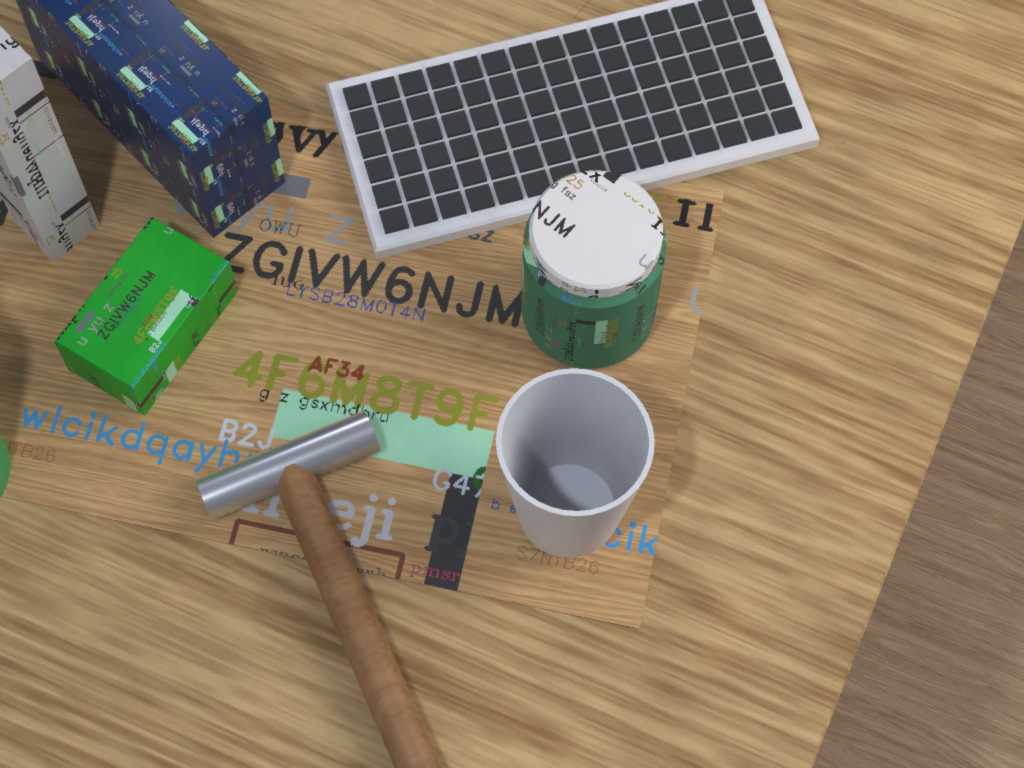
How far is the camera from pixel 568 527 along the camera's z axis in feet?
3.593

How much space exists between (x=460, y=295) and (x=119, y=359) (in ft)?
0.718

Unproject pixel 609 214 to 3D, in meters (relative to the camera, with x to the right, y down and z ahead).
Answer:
(0.057, -0.099, 1.138)

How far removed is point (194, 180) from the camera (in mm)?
1192

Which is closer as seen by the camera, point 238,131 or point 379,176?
point 238,131

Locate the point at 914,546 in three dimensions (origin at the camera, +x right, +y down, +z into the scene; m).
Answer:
(0.449, 0.181, 2.175)

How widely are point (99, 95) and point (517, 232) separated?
280mm

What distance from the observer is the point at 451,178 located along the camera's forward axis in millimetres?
1258

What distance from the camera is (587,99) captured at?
1.282m

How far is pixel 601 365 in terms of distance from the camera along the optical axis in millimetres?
1215

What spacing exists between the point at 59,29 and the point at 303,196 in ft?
0.609

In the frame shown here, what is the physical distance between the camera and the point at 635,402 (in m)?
1.093

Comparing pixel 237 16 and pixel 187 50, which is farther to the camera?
pixel 237 16

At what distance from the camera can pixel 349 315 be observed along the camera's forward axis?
123.9cm

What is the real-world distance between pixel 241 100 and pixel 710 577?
40.3cm

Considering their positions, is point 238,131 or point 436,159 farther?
point 436,159

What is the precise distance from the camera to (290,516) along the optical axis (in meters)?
1.166
